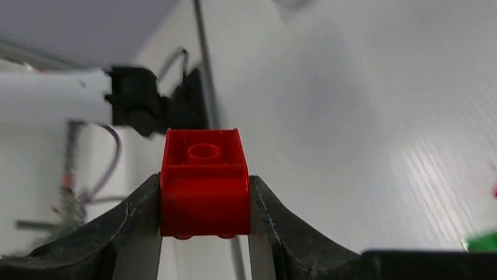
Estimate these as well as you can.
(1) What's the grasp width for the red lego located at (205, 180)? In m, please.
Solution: 0.031 metres.
